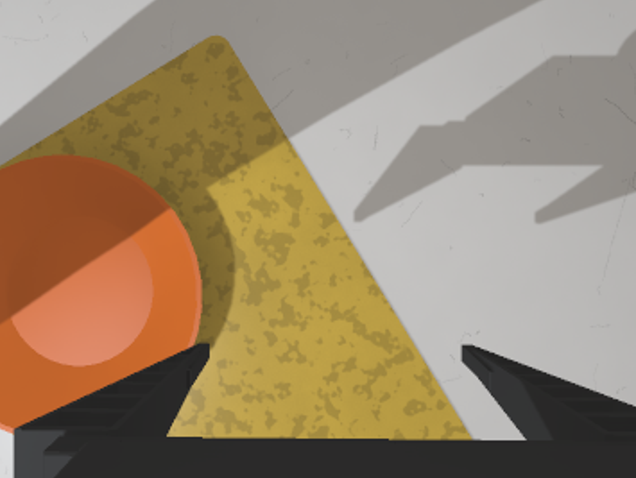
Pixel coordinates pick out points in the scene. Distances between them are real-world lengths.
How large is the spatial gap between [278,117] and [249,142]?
24 mm

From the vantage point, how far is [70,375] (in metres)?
0.245

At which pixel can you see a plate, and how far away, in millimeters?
(56, 287), 243 millimeters

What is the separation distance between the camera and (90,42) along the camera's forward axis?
0.237m

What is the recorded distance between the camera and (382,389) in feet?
0.839

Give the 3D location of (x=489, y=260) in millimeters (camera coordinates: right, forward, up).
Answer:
(104, 252, -12)

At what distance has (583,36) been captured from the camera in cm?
24.3

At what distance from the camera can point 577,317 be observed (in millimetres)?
255

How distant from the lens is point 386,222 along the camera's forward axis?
0.817 feet

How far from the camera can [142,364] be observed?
0.241 meters

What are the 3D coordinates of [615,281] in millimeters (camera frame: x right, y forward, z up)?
(179, 254, -25)

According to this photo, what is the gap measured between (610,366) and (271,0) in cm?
30.5

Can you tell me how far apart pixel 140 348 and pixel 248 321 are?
0.216ft

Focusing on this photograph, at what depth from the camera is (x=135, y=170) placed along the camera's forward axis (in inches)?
9.57
